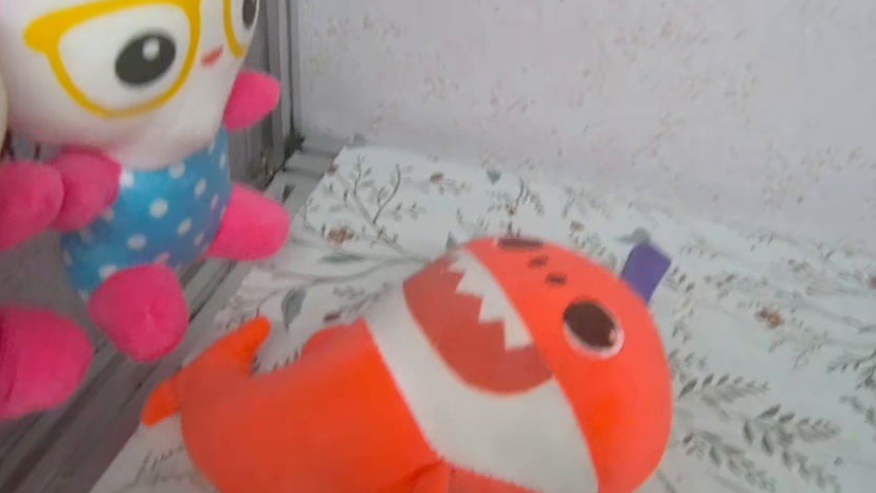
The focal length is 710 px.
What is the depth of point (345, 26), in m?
0.495
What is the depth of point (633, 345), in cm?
25.8
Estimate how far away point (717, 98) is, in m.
0.456
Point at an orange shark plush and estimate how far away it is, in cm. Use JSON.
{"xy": [493, 391], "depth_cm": 24.3}
